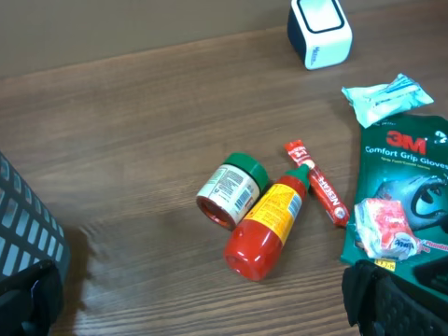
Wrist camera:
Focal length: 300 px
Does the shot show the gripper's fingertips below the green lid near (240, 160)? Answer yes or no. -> Yes.
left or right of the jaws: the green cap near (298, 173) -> right
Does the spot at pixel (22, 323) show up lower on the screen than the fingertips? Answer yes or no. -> Yes.
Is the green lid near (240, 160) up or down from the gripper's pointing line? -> Shift down.
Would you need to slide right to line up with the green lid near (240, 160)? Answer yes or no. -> yes
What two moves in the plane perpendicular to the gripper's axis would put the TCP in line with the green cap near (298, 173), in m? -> It's 0.126 m right and 0.117 m down in the gripper's frame.
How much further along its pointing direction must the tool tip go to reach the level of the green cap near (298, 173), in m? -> The green cap near (298, 173) is 0.302 m ahead.
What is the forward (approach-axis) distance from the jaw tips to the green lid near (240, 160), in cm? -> Around 29.2 cm forward.
